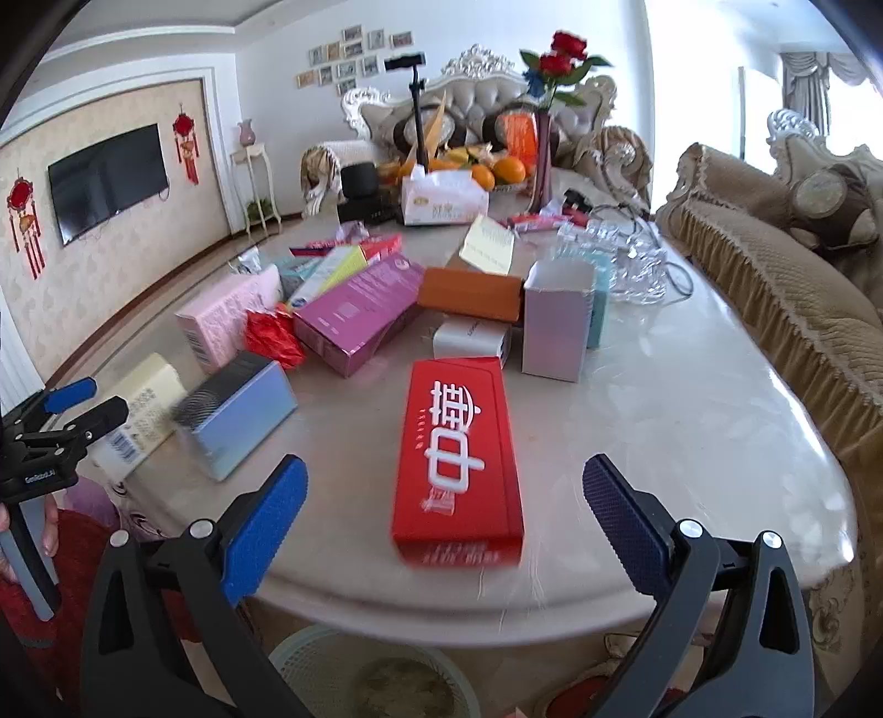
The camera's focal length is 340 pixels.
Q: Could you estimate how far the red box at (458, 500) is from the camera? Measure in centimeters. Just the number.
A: 11.2
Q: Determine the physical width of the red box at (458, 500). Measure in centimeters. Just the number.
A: 4.4
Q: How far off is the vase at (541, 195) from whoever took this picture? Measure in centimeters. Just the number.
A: 51.0
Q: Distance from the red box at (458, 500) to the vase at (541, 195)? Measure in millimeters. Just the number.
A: 539
